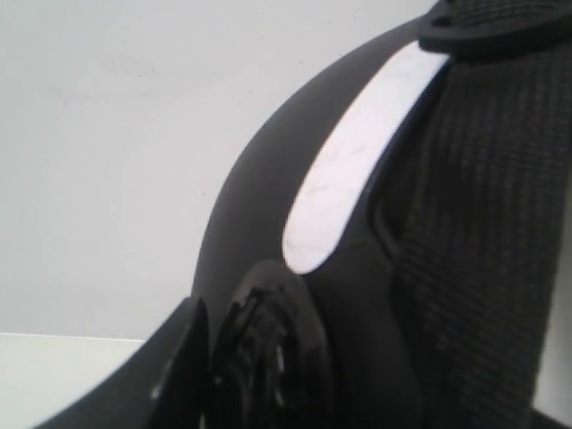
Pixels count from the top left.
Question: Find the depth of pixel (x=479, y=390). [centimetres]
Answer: 6.2 centimetres.

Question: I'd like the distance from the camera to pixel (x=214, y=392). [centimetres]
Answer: Close to 9.7 centimetres.

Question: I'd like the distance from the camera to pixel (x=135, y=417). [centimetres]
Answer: It's 7.0 centimetres away.

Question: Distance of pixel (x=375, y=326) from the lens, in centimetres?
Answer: Somewhere near 7.7 centimetres.

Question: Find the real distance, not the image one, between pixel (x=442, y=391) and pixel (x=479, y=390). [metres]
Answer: Approximately 0.004 metres.

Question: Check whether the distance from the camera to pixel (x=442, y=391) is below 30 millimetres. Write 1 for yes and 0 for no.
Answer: 0

